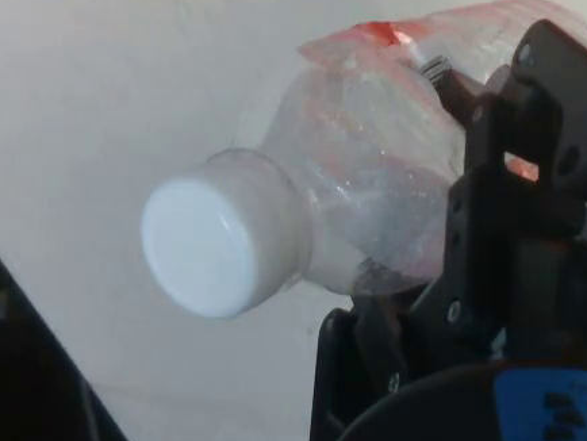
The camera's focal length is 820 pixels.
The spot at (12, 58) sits 575 mm from the camera.
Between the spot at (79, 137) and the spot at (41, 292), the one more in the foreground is the spot at (79, 137).
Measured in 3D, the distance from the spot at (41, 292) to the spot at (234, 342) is 166 mm.
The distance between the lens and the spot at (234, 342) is 720 mm.
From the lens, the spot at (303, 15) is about 531 mm away.
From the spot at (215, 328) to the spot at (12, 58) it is 271 mm.
